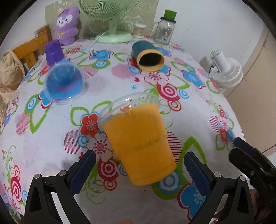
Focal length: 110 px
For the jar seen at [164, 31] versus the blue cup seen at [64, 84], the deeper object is the jar.
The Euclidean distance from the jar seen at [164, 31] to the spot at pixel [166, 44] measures 71 millimetres.
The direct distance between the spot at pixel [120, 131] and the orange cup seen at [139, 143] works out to 20 millimetres.
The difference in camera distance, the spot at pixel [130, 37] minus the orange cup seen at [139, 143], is 272 millimetres.
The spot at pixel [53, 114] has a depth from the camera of 146 millimetres.
